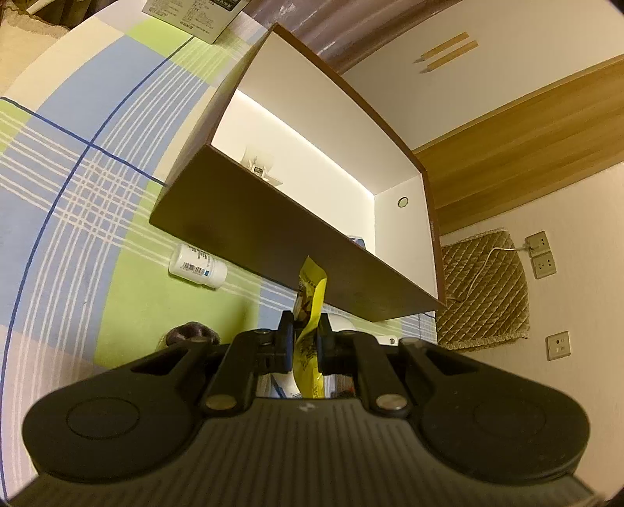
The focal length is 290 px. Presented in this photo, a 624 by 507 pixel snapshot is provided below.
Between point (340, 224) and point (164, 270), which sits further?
point (340, 224)

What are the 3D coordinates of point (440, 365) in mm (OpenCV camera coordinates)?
(39, 33, 81)

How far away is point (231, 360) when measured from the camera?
81 millimetres

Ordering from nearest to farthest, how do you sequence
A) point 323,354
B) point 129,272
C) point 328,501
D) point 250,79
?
1. point 328,501
2. point 323,354
3. point 129,272
4. point 250,79

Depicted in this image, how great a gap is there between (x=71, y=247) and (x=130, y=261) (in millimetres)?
56

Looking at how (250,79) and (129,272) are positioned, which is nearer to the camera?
(129,272)

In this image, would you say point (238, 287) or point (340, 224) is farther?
point (340, 224)

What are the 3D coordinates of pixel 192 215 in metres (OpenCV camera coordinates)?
(-0.099, -0.034, 0.211)

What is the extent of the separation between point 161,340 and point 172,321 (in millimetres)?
19

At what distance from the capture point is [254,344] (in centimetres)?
9.4

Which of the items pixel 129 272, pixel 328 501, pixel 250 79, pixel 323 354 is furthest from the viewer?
pixel 250 79

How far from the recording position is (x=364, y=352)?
0.289 feet

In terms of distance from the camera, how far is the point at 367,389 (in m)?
0.067

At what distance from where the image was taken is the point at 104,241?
7.48 inches

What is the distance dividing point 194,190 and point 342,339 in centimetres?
14.6

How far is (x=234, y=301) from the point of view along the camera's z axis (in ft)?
0.877

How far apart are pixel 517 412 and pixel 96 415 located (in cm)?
9.8

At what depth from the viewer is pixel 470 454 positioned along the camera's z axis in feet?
0.131

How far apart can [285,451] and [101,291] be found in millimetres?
210

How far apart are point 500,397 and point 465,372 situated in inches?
0.73

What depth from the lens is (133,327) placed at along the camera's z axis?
19.1 cm

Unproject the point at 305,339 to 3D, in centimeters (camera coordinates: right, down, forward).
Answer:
(-0.6, 3.6, 12.8)

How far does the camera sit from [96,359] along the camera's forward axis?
159mm
